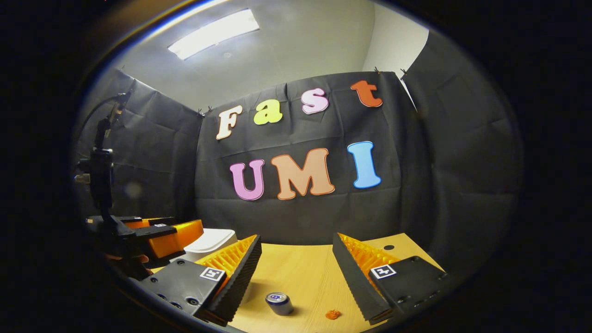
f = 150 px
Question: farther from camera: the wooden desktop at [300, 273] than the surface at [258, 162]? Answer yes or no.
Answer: no

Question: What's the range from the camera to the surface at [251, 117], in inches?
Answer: 42.9 in

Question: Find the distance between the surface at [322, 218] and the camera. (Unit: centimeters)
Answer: 81.9 cm

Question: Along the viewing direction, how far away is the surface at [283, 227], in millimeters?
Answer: 884 mm

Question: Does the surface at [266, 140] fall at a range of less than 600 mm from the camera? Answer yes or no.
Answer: no

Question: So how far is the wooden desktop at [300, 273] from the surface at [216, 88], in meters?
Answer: 2.195 m

